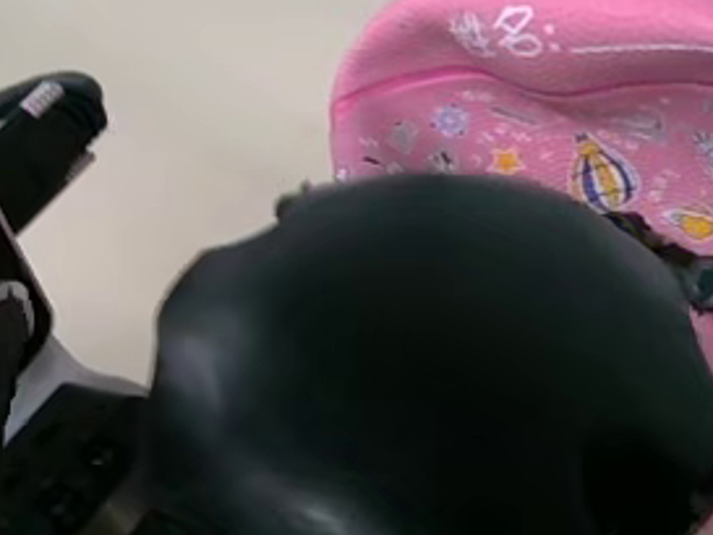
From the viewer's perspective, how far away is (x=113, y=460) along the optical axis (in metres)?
0.176

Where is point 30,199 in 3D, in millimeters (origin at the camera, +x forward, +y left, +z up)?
(192, 63, 13)

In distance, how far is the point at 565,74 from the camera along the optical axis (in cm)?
28.1

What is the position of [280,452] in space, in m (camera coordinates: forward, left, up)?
(0.074, 0.006, -0.013)

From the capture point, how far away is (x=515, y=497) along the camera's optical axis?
73mm

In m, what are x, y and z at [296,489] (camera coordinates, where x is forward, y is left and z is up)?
(0.072, 0.004, -0.016)

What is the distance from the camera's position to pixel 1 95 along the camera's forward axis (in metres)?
0.193

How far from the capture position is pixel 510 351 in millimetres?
78

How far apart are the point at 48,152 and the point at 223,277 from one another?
4.80 inches

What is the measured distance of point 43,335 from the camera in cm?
18.6

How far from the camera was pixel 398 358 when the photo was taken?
3.03 inches

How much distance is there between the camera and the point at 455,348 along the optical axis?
7.8cm

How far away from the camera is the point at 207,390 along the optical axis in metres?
0.079

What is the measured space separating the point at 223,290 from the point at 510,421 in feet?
0.085
